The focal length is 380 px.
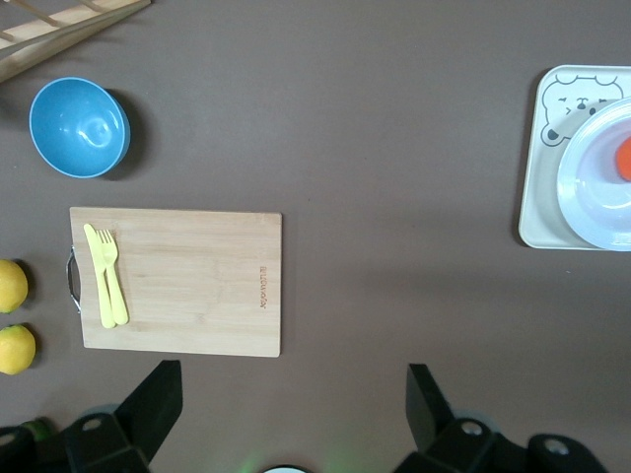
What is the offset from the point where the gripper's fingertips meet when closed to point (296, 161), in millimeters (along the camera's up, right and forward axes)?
(183, -23, 415)

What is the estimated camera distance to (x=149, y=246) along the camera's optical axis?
0.60 m

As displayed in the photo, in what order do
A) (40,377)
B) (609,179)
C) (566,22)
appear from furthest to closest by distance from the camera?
(40,377)
(609,179)
(566,22)

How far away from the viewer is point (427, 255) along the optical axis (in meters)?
0.60

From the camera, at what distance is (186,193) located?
1.940 feet

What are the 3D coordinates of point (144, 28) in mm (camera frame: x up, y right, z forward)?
(307, -251, 546)

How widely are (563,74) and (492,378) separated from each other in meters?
0.49

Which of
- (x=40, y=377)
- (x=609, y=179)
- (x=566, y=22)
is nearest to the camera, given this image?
(x=566, y=22)

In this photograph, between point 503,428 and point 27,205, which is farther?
point 503,428

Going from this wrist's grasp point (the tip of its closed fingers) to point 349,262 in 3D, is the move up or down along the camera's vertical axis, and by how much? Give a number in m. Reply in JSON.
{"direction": "up", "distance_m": 0.027}

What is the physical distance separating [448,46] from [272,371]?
0.57 metres

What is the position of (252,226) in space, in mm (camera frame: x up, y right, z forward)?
(22, -101, 587)

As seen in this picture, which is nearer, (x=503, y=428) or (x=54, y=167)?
(x=54, y=167)

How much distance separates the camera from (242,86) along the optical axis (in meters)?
0.56

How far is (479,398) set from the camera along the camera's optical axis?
25.63 inches

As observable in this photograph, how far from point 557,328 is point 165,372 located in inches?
26.33

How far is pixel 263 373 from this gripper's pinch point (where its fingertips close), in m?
0.52

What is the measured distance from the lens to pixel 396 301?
2.034 feet

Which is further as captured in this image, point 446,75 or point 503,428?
point 503,428

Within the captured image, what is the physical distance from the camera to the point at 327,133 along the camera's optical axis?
0.57m

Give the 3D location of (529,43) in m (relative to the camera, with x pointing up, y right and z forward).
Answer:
(0.282, 0.302, 0.541)

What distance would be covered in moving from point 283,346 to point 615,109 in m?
0.61

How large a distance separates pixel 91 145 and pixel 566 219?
0.73 m

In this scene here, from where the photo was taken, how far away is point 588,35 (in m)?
0.54

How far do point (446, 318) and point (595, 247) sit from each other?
0.26m

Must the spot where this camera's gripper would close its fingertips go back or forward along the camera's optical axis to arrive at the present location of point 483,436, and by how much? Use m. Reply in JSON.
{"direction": "back", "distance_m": 0.063}

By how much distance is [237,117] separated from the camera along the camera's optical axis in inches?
22.37
